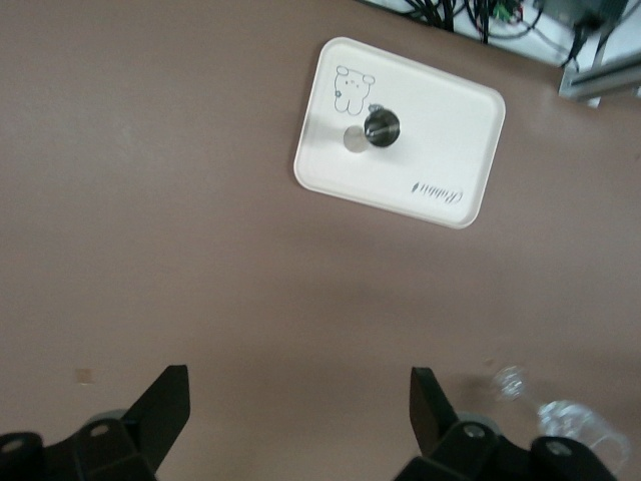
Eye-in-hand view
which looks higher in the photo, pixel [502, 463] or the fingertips the fingertips
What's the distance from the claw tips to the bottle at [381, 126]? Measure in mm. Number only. 373
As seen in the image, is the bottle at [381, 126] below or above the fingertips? above
